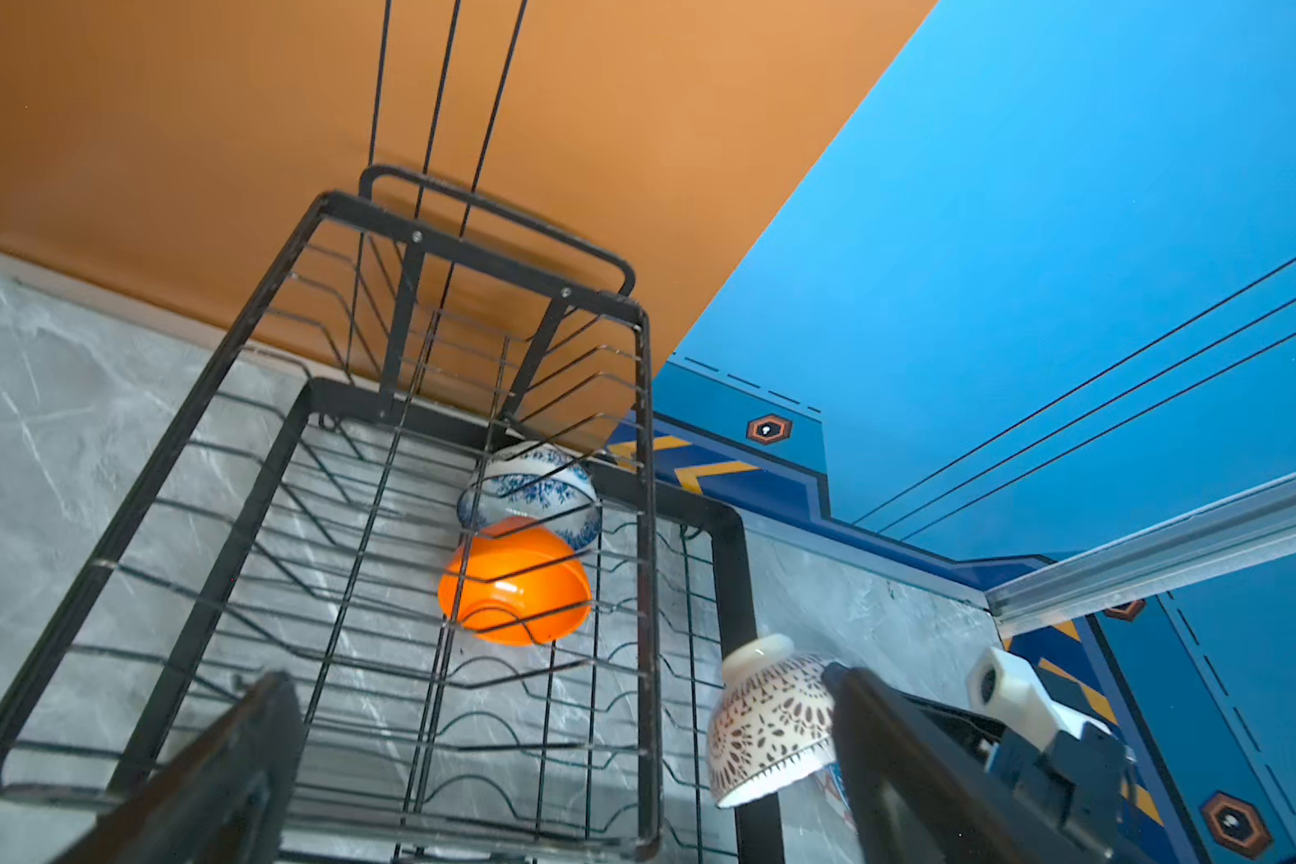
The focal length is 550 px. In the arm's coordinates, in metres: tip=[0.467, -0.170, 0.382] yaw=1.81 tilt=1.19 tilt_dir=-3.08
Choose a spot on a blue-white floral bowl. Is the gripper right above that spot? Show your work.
Blue-white floral bowl: pixel (517, 493)
Going straight down, the gripper lands at: (338, 832)
Error right in the image ≈ 0.076 m
Error up in the image ≈ 0.194 m
Image right, in the arm's axes = (cos(yaw), sin(yaw)) = (cos(1.81), sin(1.81)) = (-0.237, 0.972)
Image up, in the arm's axes = (-sin(yaw), cos(yaw)) = (-0.972, -0.237)
Move = error right · image right + error up · image up = 0.076 · (-0.237, 0.972) + 0.194 · (-0.972, -0.237) = (-0.207, 0.028) m
New position = tip + move = (0.467, -0.170) + (-0.207, 0.028) = (0.260, -0.142) m
Distance to move = √((-0.207)² + 0.028²) = 0.209 m
Lined up (within 0.02 m)? 0.209 ≥ 0.02, so no
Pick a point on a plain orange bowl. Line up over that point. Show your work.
Plain orange bowl: pixel (522, 603)
Going straight down, the gripper lands at: (338, 832)
Error right in the image ≈ 0.090 m
Error up in the image ≈ 0.122 m
Image right, in the arm's axes = (cos(yaw), sin(yaw)) = (cos(1.81), sin(1.81)) = (-0.237, 0.972)
Image up, in the arm's axes = (-sin(yaw), cos(yaw)) = (-0.972, -0.237)
Move = error right · image right + error up · image up = 0.090 · (-0.237, 0.972) + 0.122 · (-0.972, -0.237) = (-0.140, 0.059) m
New position = tip + move = (0.467, -0.170) + (-0.140, 0.059) = (0.327, -0.111) m
Distance to move = √((-0.140)² + 0.059²) = 0.152 m
Lined up before moving (within 0.02 m)? 0.152 ≥ 0.02, so no
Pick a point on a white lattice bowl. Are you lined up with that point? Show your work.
White lattice bowl: pixel (768, 733)
Going straight down, the gripper lands at: (338, 832)
Error right in the image ≈ 0.185 m
Error up in the image ≈ 0.030 m
Image right, in the arm's axes = (cos(yaw), sin(yaw)) = (cos(1.81), sin(1.81)) = (-0.237, 0.972)
Image up, in the arm's axes = (-sin(yaw), cos(yaw)) = (-0.972, -0.237)
Move = error right · image right + error up · image up = 0.185 · (-0.237, 0.972) + 0.030 · (-0.972, -0.237) = (-0.073, 0.173) m
New position = tip + move = (0.467, -0.170) + (-0.073, 0.173) = (0.394, 0.003) m
Distance to move = √((-0.073)² + 0.173²) = 0.188 m
Lined up (within 0.02 m)? 0.188 ≥ 0.02, so no
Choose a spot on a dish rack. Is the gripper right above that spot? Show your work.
Dish rack: pixel (314, 452)
Going straight down, the gripper lands at: (338, 832)
Error right in the image ≈ -0.079 m
Error up in the image ≈ 0.237 m
Image right, in the arm's axes = (cos(yaw), sin(yaw)) = (cos(1.81), sin(1.81)) = (-0.237, 0.972)
Image up, in the arm's axes = (-sin(yaw), cos(yaw)) = (-0.972, -0.237)
Move = error right · image right + error up · image up = -0.079 · (-0.237, 0.972) + 0.237 · (-0.972, -0.237) = (-0.212, -0.133) m
New position = tip + move = (0.467, -0.170) + (-0.212, -0.133) = (0.255, -0.303) m
Distance to move = √((-0.212)² + (-0.133)²) = 0.250 m
Lined up (within 0.02 m)? 0.250 ≥ 0.02, so no
